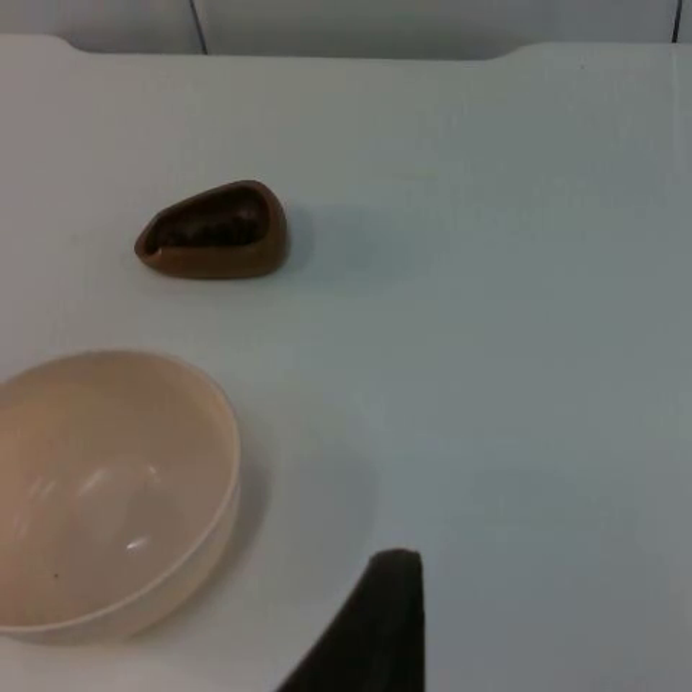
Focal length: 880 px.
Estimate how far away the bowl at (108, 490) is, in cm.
42.5
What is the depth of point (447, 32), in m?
0.744
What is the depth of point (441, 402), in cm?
49.2
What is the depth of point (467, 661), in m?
0.395
